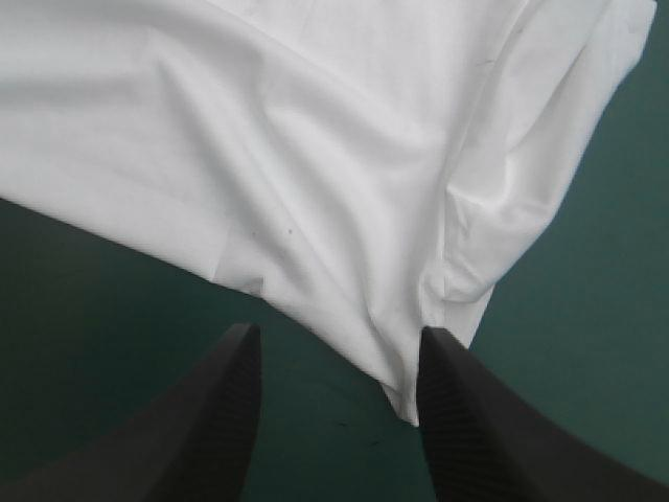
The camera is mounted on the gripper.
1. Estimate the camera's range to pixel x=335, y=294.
Estimated at 279 millimetres.
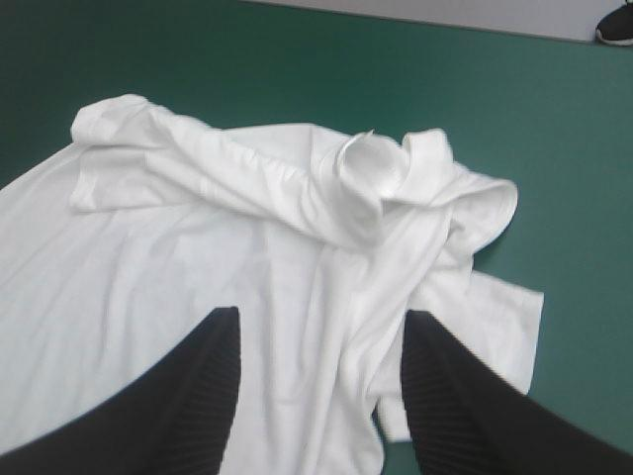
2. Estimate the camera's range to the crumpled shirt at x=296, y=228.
Estimated at 436 millimetres.
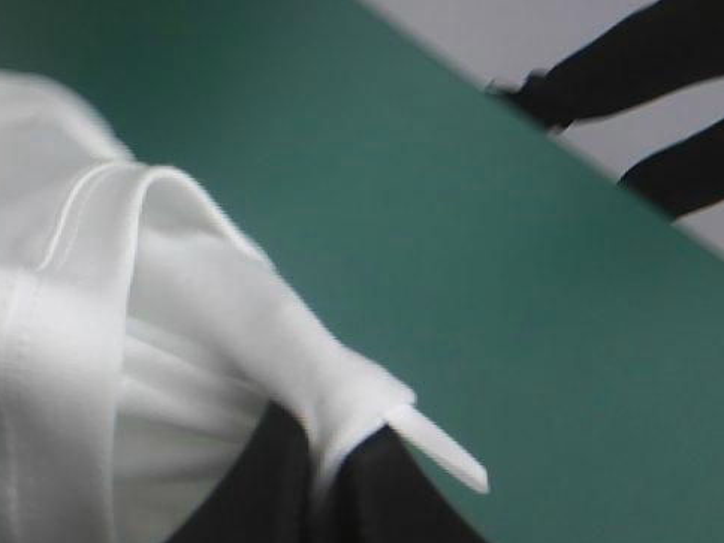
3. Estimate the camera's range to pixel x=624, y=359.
Estimated at 596 millimetres.
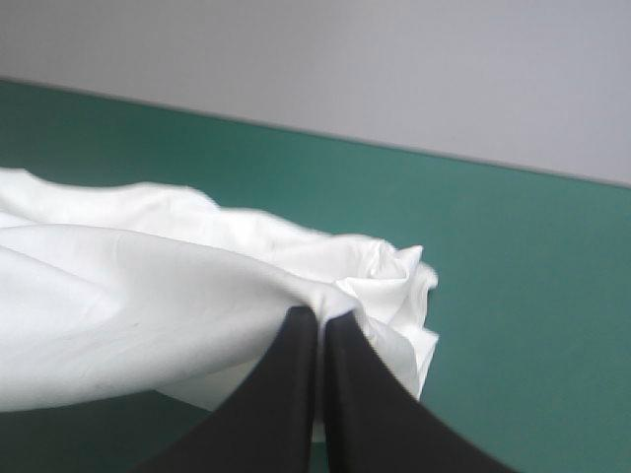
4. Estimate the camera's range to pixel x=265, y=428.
Estimated at 69 millimetres.
